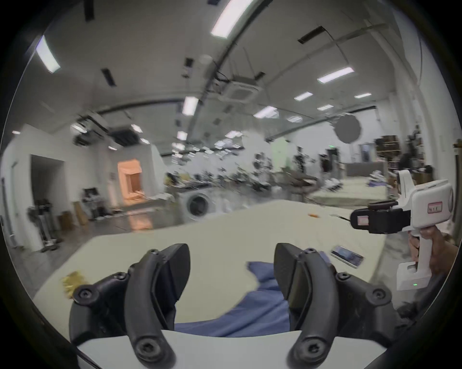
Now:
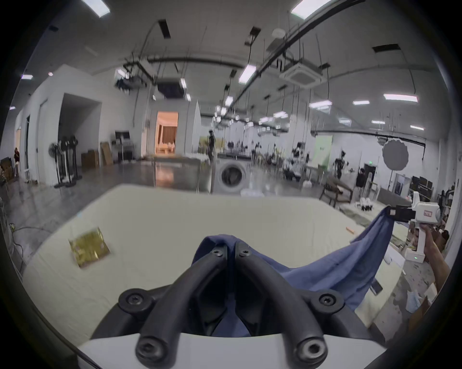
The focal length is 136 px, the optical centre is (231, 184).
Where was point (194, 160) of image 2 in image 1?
[159, 201]
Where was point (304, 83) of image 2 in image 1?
[242, 98]
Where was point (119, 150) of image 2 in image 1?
[91, 207]
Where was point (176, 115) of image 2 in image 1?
[136, 162]
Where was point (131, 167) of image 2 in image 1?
[106, 221]
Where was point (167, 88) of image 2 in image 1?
[121, 137]
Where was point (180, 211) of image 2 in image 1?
[145, 247]
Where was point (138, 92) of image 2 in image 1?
[97, 145]
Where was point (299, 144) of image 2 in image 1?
[257, 155]
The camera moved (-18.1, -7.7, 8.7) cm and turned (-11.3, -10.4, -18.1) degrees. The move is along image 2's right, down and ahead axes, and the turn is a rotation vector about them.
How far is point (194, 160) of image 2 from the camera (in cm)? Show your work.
In image 1: (159, 201)
Lens distortion: too large to triangulate
Estimated depth ~ 197.9 cm
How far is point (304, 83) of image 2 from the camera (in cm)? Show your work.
In image 1: (242, 98)
Lens distortion: too large to triangulate
Estimated depth ~ 297.8 cm
